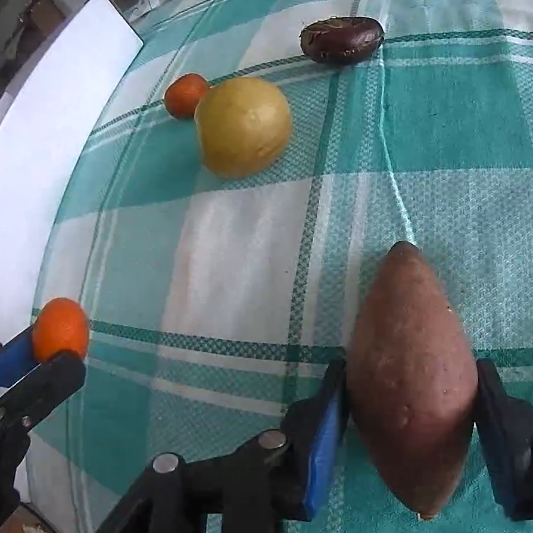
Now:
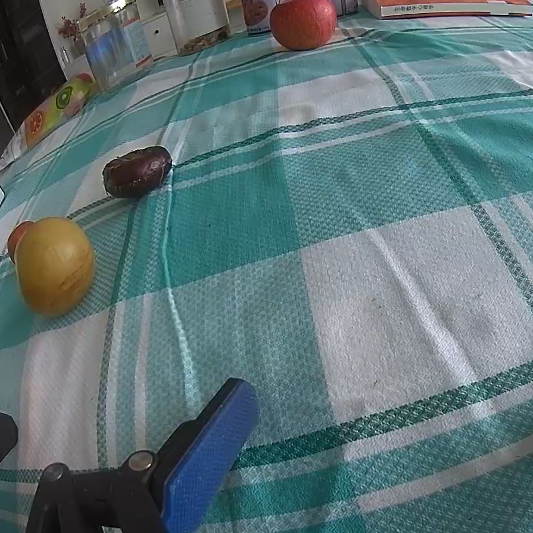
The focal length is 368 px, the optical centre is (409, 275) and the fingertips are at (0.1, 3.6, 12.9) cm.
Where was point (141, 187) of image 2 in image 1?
[352, 57]
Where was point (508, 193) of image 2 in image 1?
out of view
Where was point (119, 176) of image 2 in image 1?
[325, 42]
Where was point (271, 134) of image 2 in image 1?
[497, 34]
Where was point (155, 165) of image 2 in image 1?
[370, 38]
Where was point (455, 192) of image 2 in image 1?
out of view
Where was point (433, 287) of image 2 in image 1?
out of view
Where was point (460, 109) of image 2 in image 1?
out of view
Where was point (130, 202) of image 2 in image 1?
[330, 68]
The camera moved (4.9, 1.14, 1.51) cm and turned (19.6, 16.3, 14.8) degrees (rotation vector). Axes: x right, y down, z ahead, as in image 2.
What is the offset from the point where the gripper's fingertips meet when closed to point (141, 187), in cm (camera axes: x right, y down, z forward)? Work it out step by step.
In image 1: (352, 57)
Lens distortion: too large to triangulate
Depth by eye ≈ 16.1 cm
Right of the camera ≈ -15.0 cm
Down from the camera ≈ -5.0 cm
Offset = (right, down, depth) − fingertips = (-15.0, -5.0, 16.1) − (0.1, 3.6, 12.9) = (-15.1, -8.6, 3.2) cm
Would closing now pinch that exact spot? no
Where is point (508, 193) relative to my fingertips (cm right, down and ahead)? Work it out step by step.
In image 1: out of view, so can't triangulate
Depth by eye ≈ 16.6 cm
Right of the camera ≈ 4.7 cm
Down from the camera ≈ -3.9 cm
Offset = (right, down, depth) − fingertips = (4.7, -3.9, 16.6) − (0.1, 3.6, 12.9) = (4.6, -7.5, 3.7) cm
Would closing now pinch that exact spot? no
